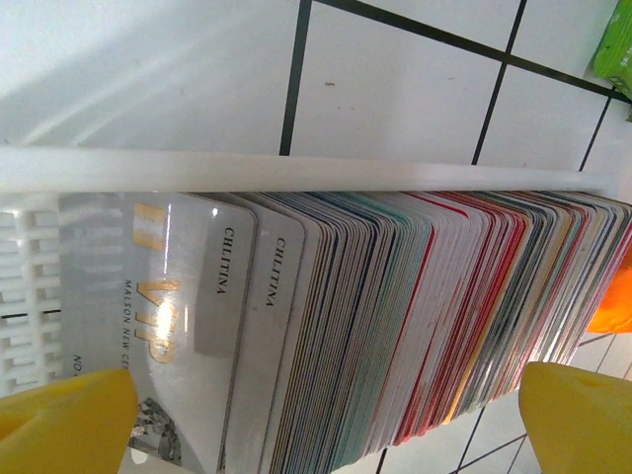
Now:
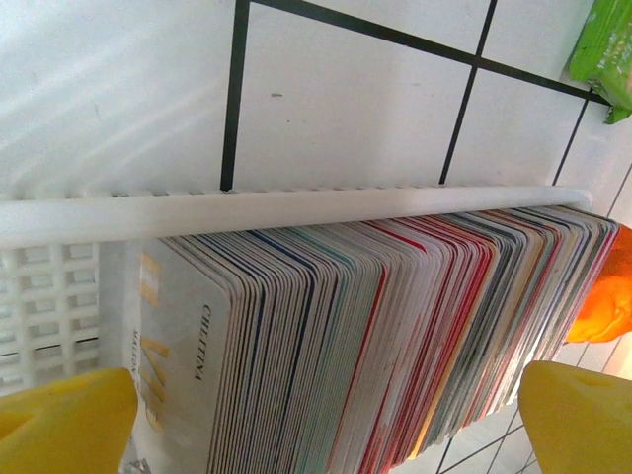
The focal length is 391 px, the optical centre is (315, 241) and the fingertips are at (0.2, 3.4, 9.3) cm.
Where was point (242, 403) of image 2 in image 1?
[311, 336]
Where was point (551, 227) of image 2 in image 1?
[579, 207]
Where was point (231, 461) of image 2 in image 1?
[296, 397]
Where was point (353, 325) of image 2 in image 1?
[405, 278]
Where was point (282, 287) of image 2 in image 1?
[352, 235]
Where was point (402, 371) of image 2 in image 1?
[443, 330]
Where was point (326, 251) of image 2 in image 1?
[382, 211]
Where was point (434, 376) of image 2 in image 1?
[470, 340]
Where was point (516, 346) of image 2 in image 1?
[545, 321]
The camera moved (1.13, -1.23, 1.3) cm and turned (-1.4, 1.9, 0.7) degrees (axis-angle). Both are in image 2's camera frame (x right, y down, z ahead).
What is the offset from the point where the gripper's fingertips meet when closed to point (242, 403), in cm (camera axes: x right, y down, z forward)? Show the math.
Same point in image 1: (311, 336)
Lens distortion: small
With the camera's turn undone = (311, 336) rotated by (1.4, -1.9, -0.7) degrees = (299, 326)
Shift in y = 326 - 403 = -77 px
Pixels from centre = 326 - 241 = 85 px
Depth = (focal length · move down - pixels from centre · move ahead) / shift = (391 · (-1.23) - 85 · 1.3) / (-77) = (-480.93 - 110.5) / (-77) = -591.43 / (-77) = 7.7 cm
Right of the camera = (x - centre x) · depth / focal length = (242 - 315) · 7.7 / 391 = -1.4 cm
Down from the camera = (y - centre y) · depth / focal length = (403 - 241) · 7.7 / 391 = 3.2 cm
Offset = (right, down, depth) - fingertips = (-1.4, 3.2, 7.7) - (0.2, 3.4, 9.3) = (-1.6, -0.2, -1.6) cm
Between the fingers? yes
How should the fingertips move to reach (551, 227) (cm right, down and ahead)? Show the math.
Same point in image 1: (579, 207)
Lens distortion: small
With the camera's turn undone = (579, 207) rotated by (1.4, -1.9, -0.7) degrees = (561, 195)
Shift in y = 195 - 227 = -32 px
Pixels from centre = 195 - 241 = -46 px
Depth = (focal length · move down - pixels from centre · move ahead) / shift = (391 · (-1.23) - (-46) · 1.3) / (-32) = (-480.93 - (-59.8)) / (-32) = -421.13 / (-32) = 13.2 cm
Right of the camera = (x - centre x) · depth / focal length = (551 - 315) · 13.2 / 391 = 8.0 cm
Down from the camera = (y - centre y) · depth / focal length = (227 - 241) · 13.2 / 391 = -0.5 cm
Offset = (right, down, depth) - fingertips = (8.0, -0.5, 13.2) - (0.2, 3.4, 9.3) = (7.8, -3.9, 3.9) cm
Between the fingers? no
